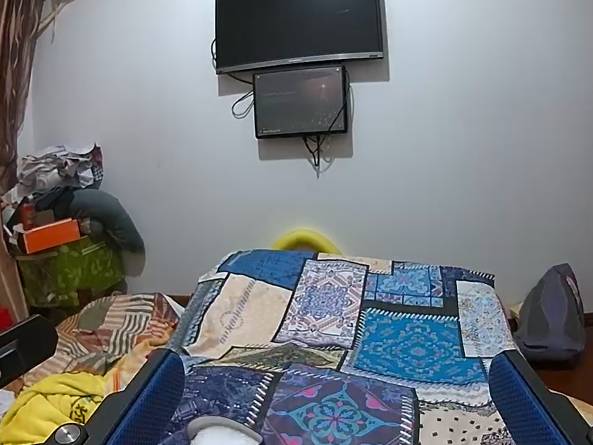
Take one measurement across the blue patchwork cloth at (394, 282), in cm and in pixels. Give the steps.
Real span ≈ 19.0 cm
Edges: (367, 280), (442, 287)
Span in pixels = √((442 - 367)² + (287 - 280)²) = 75 px
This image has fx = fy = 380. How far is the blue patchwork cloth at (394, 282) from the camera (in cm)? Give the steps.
Distance = focal length · real span / span in pixels = 380 · 19.0 / 75 = 96.3 cm
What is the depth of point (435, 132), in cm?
151.7
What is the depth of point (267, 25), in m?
1.397
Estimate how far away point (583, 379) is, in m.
1.259
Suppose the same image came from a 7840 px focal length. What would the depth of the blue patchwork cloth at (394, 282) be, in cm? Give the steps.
Distance = focal length · real span / span in pixels = 7840 · 19.0 / 75 = 1986.1 cm
